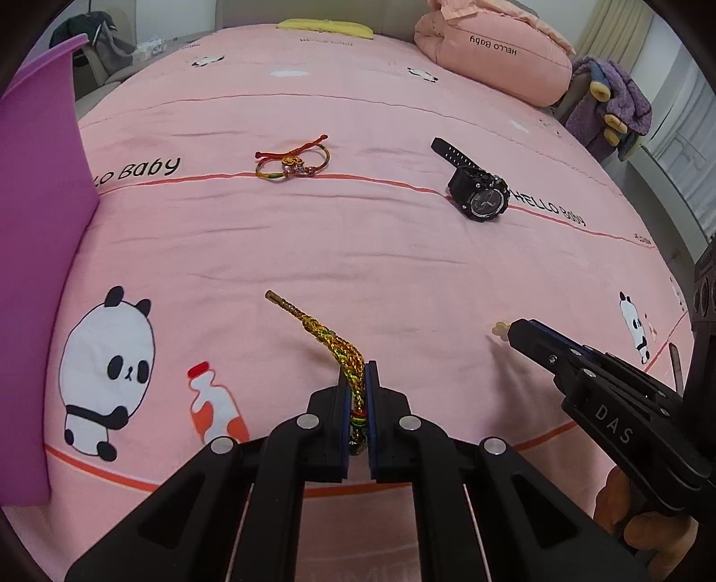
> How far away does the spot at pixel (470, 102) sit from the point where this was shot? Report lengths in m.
0.520 meters from the camera.
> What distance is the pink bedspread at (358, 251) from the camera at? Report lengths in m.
Its depth is about 0.197 meters.
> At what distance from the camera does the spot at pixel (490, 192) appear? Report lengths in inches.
Its depth is about 9.4 inches.
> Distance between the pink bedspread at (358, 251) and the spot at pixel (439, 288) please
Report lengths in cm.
approx 6.5 centimeters
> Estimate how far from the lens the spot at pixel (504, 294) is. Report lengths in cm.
About 20.9 centimeters from the camera.
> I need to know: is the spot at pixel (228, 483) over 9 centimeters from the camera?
Nope
